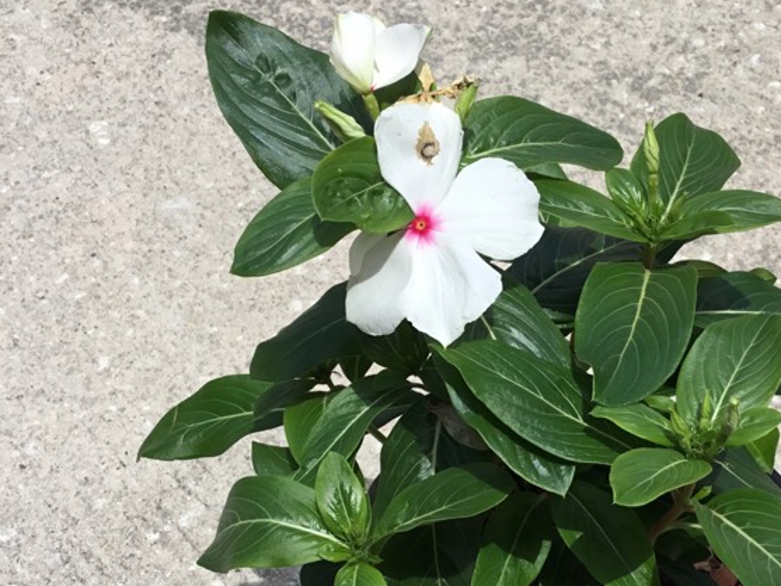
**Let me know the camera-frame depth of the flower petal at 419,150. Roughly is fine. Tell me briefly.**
The flower petal at 419,150 sits about 51 centimetres away.

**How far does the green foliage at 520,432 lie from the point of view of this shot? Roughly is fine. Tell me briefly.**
54 centimetres or so.

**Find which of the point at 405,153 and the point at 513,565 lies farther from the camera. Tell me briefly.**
The point at 513,565 is farther.

